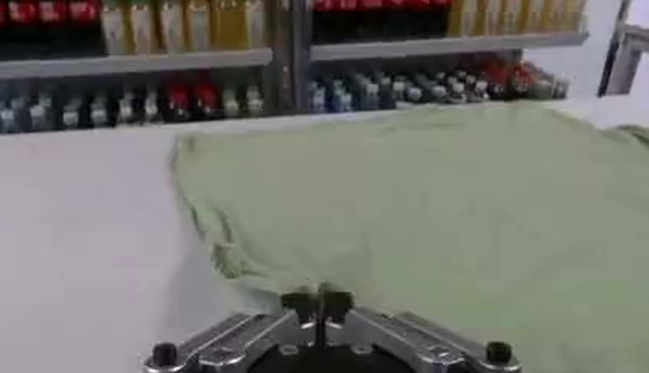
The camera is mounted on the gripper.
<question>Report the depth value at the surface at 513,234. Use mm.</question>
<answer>About 457 mm.</answer>
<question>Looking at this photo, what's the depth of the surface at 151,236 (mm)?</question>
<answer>About 430 mm.</answer>
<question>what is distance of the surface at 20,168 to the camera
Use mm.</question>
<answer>About 534 mm.</answer>
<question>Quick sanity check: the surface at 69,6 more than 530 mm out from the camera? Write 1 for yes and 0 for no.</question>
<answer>1</answer>
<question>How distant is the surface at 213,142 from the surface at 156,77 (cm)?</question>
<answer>About 98.5 cm.</answer>
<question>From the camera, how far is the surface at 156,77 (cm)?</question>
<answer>About 148.2 cm.</answer>
